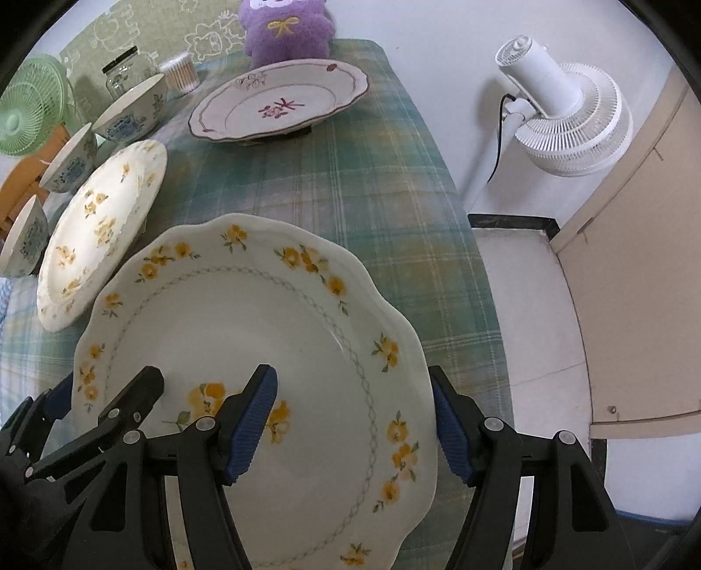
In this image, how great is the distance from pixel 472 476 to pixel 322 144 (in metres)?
0.232

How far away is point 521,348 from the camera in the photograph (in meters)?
0.838

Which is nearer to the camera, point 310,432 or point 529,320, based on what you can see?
point 310,432

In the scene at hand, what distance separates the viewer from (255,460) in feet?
0.368

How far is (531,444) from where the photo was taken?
0.065 metres

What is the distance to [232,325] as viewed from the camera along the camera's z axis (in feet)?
0.446

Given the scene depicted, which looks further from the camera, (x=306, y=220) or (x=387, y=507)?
(x=306, y=220)

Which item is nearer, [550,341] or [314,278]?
[314,278]

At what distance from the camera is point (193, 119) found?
18.3 cm

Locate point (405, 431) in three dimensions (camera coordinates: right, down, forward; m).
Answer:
(0.022, 0.051, 0.096)

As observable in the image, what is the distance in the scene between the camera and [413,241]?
0.520ft

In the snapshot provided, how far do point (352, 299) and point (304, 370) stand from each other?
0.042 metres

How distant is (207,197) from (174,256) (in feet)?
0.251

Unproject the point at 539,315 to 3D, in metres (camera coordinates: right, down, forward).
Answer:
(0.756, 0.061, 0.871)

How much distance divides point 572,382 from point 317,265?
1171 mm

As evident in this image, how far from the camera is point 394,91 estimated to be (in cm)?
23.0

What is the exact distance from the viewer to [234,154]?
7.87 inches

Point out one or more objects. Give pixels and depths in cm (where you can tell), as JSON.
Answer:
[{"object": "tablecloth", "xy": [350, 188], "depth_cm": 17.6}, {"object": "beige cabinet", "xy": [648, 285]}]
